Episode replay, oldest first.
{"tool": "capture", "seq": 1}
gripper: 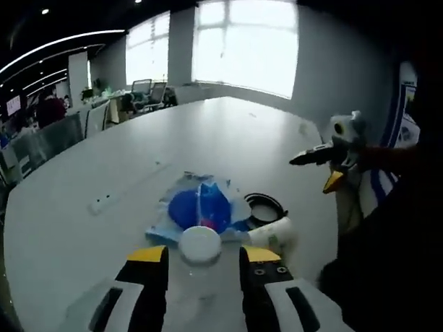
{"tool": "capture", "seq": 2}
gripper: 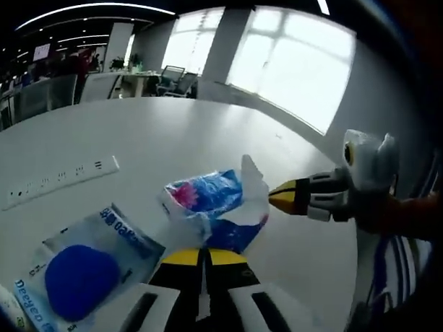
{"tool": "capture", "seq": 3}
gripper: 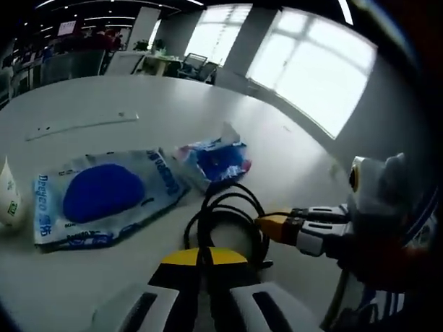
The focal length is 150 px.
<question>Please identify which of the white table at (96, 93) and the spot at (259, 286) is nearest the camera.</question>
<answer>The spot at (259, 286)</answer>
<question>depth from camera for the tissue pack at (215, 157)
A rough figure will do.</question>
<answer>257 mm</answer>
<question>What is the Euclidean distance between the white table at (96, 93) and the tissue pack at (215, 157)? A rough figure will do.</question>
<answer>463 mm</answer>
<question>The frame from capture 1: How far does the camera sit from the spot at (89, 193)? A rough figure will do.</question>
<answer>330 mm</answer>
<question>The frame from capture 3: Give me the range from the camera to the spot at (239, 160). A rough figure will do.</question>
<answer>284 mm</answer>
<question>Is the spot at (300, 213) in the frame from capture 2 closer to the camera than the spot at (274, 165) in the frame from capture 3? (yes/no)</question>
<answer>Yes</answer>
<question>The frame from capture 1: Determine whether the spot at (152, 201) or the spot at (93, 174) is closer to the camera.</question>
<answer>The spot at (152, 201)</answer>
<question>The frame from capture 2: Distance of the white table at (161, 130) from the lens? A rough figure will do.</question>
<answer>398 mm</answer>
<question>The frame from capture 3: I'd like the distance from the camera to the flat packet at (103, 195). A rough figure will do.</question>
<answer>145 mm</answer>
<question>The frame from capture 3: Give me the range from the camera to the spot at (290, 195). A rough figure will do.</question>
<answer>306 mm</answer>
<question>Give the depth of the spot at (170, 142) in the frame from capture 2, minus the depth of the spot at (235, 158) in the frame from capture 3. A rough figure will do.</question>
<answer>78 mm</answer>
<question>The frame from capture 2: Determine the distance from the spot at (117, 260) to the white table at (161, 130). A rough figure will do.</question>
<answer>350 mm</answer>
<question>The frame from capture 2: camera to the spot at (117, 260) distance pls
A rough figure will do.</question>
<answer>124 mm</answer>
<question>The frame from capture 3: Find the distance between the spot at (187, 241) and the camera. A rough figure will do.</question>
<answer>156 mm</answer>
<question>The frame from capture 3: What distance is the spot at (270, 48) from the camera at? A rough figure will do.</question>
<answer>1671 mm</answer>
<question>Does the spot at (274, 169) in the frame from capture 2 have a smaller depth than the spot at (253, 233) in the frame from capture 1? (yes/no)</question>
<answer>No</answer>
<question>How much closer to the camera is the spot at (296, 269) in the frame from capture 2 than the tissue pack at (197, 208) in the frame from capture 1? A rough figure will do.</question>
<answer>144 mm</answer>
